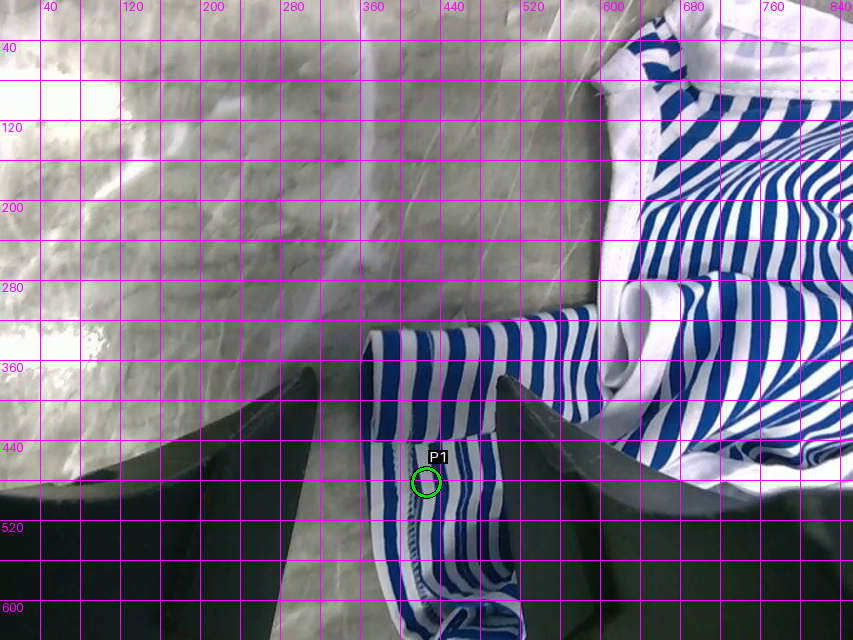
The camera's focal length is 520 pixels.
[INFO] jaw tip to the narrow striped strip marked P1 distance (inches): 2
